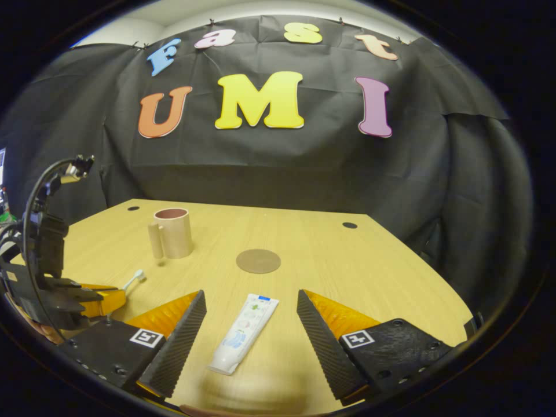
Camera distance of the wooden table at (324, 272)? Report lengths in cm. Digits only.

35.3

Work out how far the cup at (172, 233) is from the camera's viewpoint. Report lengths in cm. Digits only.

32.8

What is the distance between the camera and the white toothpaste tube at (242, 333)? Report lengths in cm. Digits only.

18.4

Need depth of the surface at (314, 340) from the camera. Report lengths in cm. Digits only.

9.0

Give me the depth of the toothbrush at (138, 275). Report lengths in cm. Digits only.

24.4

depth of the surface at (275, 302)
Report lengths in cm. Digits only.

25.7

